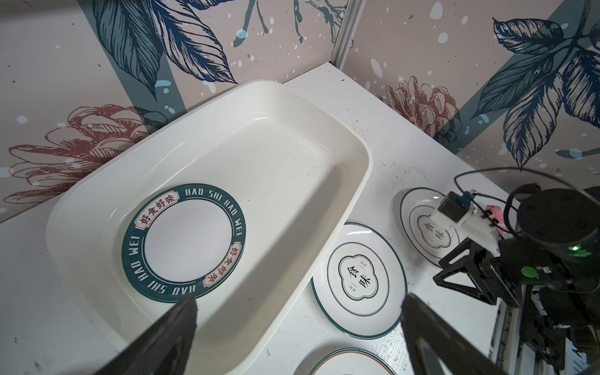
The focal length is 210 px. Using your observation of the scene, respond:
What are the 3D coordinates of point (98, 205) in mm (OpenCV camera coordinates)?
(-298, 31, 314)

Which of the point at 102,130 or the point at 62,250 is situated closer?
the point at 62,250

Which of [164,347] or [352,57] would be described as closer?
[164,347]

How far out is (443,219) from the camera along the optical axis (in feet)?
1.08

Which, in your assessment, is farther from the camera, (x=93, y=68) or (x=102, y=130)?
(x=102, y=130)

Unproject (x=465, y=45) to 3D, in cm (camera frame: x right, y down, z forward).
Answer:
(41.8, -32.2, 52.7)

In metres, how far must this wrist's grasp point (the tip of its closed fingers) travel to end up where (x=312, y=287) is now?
0.29

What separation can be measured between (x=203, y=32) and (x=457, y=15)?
584mm

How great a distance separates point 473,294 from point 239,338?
35.5 centimetres

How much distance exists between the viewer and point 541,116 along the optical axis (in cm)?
50.5

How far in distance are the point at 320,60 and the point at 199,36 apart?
449 mm

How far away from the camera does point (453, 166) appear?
1.950ft

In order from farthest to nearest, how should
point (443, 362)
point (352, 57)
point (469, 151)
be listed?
point (352, 57) > point (469, 151) > point (443, 362)

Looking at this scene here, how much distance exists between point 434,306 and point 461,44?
0.58m

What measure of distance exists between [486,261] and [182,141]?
516 mm

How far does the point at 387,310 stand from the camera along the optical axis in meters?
0.36

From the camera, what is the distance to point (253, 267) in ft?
1.18

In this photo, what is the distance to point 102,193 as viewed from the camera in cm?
31.3

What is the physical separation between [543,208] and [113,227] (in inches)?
22.50

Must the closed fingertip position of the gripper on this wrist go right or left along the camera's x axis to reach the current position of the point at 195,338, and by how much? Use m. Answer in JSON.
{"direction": "left", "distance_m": 0.145}

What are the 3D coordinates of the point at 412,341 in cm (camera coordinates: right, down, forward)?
(4.7, 6.1, 8.6)

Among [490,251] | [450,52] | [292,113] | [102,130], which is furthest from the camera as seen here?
[450,52]

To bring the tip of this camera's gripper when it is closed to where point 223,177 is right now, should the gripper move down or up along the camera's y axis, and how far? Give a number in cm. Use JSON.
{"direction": "up", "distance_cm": 6.2}

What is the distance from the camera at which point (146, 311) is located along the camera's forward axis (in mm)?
294

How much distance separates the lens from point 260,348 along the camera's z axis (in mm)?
235

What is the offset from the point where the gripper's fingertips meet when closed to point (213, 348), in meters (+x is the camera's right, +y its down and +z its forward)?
(-0.117, 0.164, 0.200)

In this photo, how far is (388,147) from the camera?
581 millimetres
